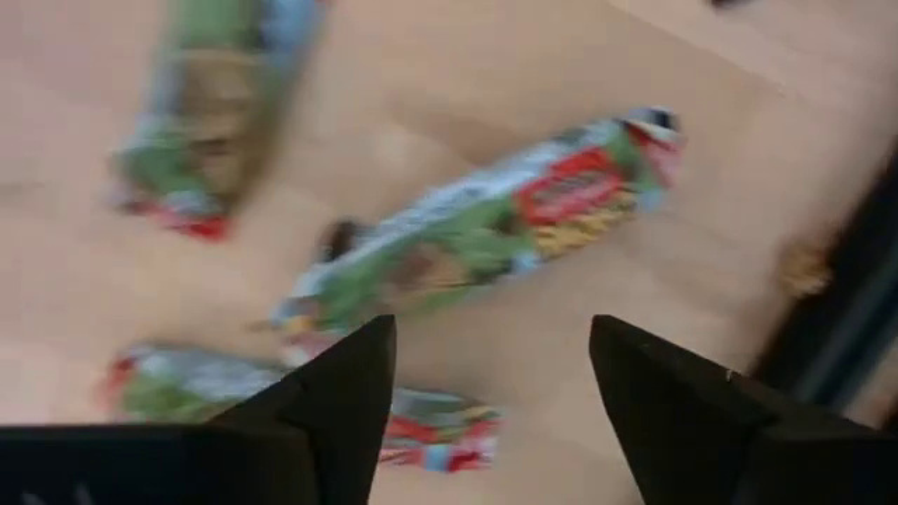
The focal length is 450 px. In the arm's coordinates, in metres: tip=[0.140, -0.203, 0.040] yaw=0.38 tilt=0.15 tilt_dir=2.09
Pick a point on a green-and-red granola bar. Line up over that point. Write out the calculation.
Green-and-red granola bar: at (483, 223)
Where the gripper would land: (487, 289)
Gap right in the picture ≈ -0.002 m
Gap up in the picture ≈ 0.022 m
Picture right, in the arm's axes = (cos(yaw), sin(yaw)) = (cos(0.38), sin(0.38)) = (0.929, 0.371)
Picture up, in the arm's axes = (-sin(yaw), cos(yaw)) = (-0.371, 0.929)
Move = gap right × picture right + gap up × picture up = -0.002 × (0.929, 0.371) + 0.022 × (-0.371, 0.929) = (-0.010, 0.020) m
New position = tip + move = (0.140, -0.203) + (-0.010, 0.020) = (0.130, -0.183) m
Distance to move = √((-0.010)² + 0.020²) = 0.022 m
Lined up before moving (within 0.02 m)? 0.022 ≥ 0.02, so no
